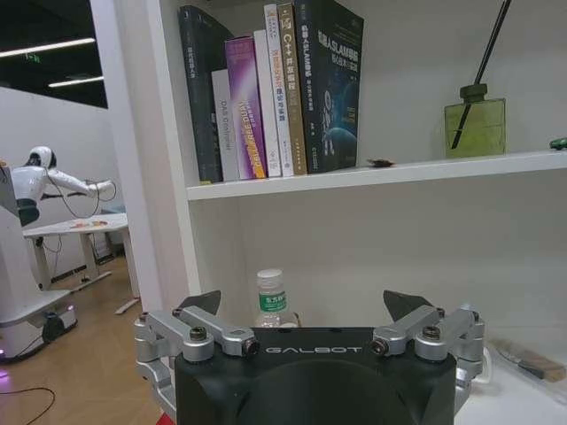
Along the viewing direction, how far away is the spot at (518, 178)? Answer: Around 605 millimeters.
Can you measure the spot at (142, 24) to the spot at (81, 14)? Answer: Around 4895 millimeters.
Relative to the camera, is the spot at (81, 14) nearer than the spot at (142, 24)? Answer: No.
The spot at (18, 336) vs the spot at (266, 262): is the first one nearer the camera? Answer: No.
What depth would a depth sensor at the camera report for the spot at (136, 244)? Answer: Around 746 millimeters.
